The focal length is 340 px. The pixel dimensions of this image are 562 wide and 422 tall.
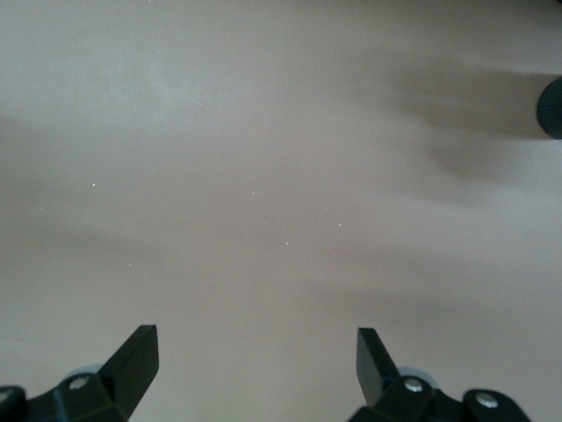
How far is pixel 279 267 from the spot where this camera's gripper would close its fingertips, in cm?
41.2

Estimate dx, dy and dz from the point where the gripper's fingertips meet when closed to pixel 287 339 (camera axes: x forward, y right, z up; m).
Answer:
(0.432, 0.018, -0.164)

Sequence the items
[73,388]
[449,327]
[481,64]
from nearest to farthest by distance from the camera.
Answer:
[73,388] < [481,64] < [449,327]

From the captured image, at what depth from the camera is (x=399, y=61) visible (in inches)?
20.33

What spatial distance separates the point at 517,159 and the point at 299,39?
39.2 centimetres

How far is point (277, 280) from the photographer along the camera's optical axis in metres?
0.579

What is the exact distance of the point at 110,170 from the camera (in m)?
0.559

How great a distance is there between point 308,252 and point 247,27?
0.367 metres

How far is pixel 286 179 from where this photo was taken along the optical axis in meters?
0.551

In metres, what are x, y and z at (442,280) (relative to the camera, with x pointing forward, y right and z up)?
(0.568, 0.267, -0.114)

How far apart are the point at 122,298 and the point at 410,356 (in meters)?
0.516

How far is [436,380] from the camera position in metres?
0.597

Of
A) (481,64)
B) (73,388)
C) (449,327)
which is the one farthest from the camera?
(449,327)

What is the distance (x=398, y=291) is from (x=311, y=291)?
0.147 meters

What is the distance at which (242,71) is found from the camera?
1.729 ft

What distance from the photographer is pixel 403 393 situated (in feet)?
0.332

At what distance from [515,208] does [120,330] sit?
2.307ft

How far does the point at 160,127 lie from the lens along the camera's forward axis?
54.5 cm

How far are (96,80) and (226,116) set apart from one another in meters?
0.216

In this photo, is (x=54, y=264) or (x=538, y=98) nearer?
(x=538, y=98)

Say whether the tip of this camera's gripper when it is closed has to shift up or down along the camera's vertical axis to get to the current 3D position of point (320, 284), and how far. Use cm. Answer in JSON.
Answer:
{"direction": "down", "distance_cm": 6.2}

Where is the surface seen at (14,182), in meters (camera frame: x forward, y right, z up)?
(0.567, -0.453, 0.050)

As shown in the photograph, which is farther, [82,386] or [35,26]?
[35,26]

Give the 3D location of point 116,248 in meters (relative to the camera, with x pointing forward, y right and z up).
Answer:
(0.580, -0.286, -0.062)

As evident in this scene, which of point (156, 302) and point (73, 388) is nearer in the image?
point (73, 388)

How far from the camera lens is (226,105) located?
0.536 metres

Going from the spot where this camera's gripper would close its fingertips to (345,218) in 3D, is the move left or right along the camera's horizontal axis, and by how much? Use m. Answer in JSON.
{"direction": "right", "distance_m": 0.113}
